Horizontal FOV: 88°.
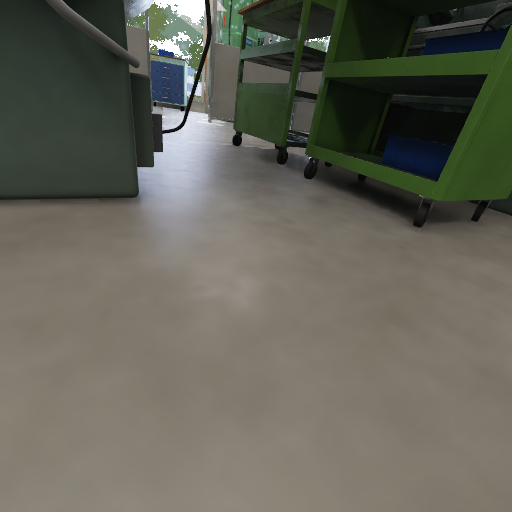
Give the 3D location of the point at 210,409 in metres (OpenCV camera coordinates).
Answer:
(-0.052, 0.175, 0.302)

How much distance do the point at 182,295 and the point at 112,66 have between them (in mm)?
614

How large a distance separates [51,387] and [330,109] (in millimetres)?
1533

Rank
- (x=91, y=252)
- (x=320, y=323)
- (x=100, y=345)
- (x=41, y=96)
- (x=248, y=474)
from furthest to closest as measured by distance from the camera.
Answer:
(x=41, y=96), (x=91, y=252), (x=320, y=323), (x=100, y=345), (x=248, y=474)

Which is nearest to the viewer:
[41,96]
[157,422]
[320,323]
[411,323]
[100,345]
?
[157,422]

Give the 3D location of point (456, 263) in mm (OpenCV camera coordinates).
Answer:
(567, 21, 749)

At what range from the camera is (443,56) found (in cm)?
81.0

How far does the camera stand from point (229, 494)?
9.40 inches

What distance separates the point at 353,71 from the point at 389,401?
124.6 cm

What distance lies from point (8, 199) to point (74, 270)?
1.382 ft

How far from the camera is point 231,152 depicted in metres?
1.878

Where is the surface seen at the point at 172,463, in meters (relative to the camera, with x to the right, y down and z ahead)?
(-0.080, 0.198, 0.253)

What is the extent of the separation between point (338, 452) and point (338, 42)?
5.068 feet

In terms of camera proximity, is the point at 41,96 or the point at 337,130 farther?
the point at 337,130

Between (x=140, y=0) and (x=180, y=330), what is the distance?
166.7 centimetres

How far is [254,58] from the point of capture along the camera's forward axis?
181.4 cm

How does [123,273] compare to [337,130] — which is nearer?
[123,273]

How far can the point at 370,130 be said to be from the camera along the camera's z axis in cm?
155.2

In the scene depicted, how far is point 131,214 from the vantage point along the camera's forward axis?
73.3 centimetres

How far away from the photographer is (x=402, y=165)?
1.200m

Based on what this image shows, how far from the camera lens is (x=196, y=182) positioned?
3.596 feet

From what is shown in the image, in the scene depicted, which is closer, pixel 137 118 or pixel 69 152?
pixel 69 152

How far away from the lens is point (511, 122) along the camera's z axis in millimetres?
833
